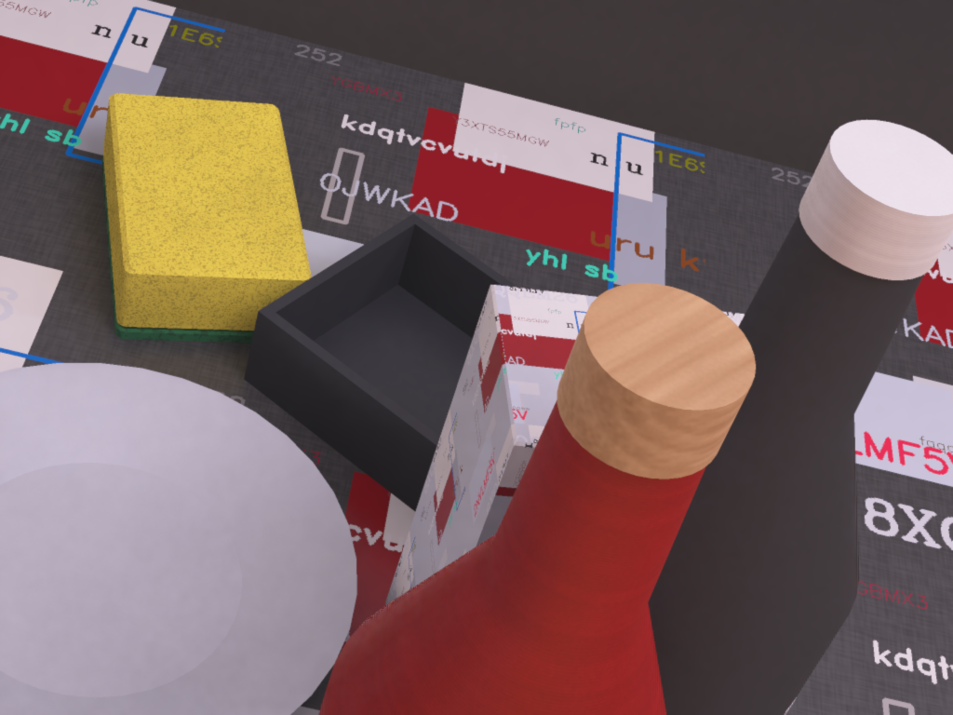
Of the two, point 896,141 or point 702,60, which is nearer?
point 896,141

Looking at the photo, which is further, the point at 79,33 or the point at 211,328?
the point at 79,33

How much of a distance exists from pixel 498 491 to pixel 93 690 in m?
0.17

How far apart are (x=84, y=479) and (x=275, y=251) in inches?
4.80

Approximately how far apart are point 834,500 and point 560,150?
475mm

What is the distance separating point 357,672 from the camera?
1.153ft

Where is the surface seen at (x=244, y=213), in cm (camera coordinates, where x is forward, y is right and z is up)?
(69.0, -9.4, 5.8)

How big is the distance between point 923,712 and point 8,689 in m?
0.33

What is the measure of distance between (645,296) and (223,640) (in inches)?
12.97

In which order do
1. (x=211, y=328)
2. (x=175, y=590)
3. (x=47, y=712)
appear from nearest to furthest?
(x=47, y=712), (x=175, y=590), (x=211, y=328)

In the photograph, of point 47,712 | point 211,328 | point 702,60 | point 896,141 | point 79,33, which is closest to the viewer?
point 896,141

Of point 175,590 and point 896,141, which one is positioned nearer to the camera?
point 896,141

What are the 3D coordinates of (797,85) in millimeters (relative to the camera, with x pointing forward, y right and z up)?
(963, 180, 153)

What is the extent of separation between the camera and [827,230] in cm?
34.2

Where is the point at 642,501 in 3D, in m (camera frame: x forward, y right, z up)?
(0.292, 0.028, -0.025)

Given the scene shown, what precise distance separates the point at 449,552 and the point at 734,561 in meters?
0.16

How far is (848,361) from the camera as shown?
0.36 m

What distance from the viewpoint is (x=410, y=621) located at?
342 millimetres

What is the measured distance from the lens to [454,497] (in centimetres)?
52.6

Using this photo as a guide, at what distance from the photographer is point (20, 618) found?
57.0cm

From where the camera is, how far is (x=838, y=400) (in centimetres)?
36.7

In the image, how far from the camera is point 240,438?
637mm

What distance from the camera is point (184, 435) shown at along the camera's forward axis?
63.5 cm
